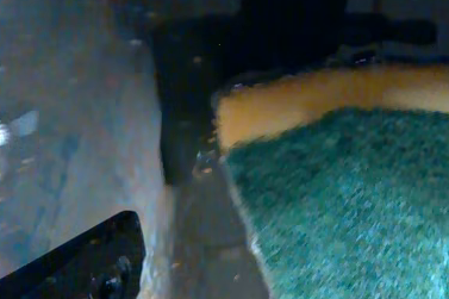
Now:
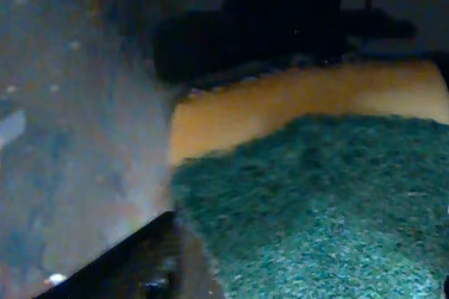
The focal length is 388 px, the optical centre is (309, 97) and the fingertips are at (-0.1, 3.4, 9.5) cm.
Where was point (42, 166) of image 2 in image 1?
[49, 167]
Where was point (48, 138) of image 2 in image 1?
[57, 139]
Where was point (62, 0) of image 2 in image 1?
[75, 4]
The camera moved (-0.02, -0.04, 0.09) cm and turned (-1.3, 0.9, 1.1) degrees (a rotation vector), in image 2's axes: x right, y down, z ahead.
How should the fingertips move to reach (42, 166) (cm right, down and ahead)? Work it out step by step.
In image 1: (49, 167)
Lens distortion: small
Without the rotation = (49, 167) rotated by (1.3, -0.9, -1.1) degrees = (42, 164)
Parallax in y = 164 - 166 = -2 px, too small to triangulate
Estimated depth ≈ 9.4 cm
Right of the camera = (x - centre x) · depth / focal length = (42 - 309) · 9.4 / 388 = -6.5 cm
Down from the camera = (y - centre y) · depth / focal length = (166 - 97) · 9.4 / 388 = 1.7 cm
Offset = (right, down, depth) - fingertips = (-6.5, 1.7, 9.4) - (-0.1, 3.4, 9.5) = (-6.4, -1.7, -0.1) cm
Between the fingers? no
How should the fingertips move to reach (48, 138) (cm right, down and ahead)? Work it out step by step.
In image 1: (57, 139)
Lens distortion: small
Without the rotation = (57, 139) rotated by (1.3, -0.9, -1.1) degrees = (50, 135)
Parallax in y = 135 - 138 = -3 px, too small to triangulate
Estimated depth ≈ 9.2 cm
Right of the camera = (x - centre x) · depth / focal length = (48 - 309) · 9.2 / 388 = -6.2 cm
Down from the camera = (y - centre y) · depth / focal length = (138 - 97) · 9.2 / 388 = 1.0 cm
Offset = (right, down, depth) - fingertips = (-6.2, 1.0, 9.2) - (-0.1, 3.4, 9.5) = (-6.1, -2.4, -0.3) cm
Between the fingers? no
